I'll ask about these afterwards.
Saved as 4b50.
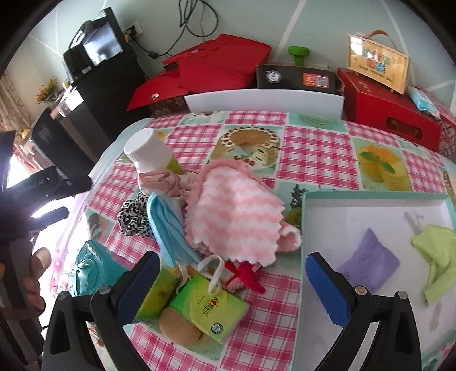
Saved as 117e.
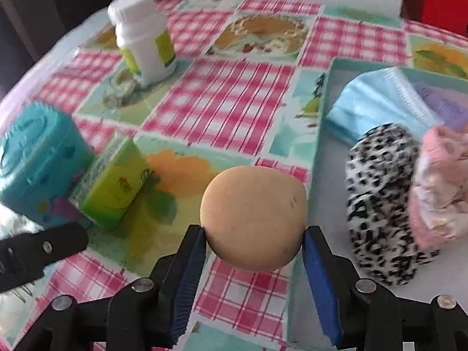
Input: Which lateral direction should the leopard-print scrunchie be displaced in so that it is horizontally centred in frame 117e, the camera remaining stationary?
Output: left
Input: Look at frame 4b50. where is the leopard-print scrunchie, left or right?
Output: left
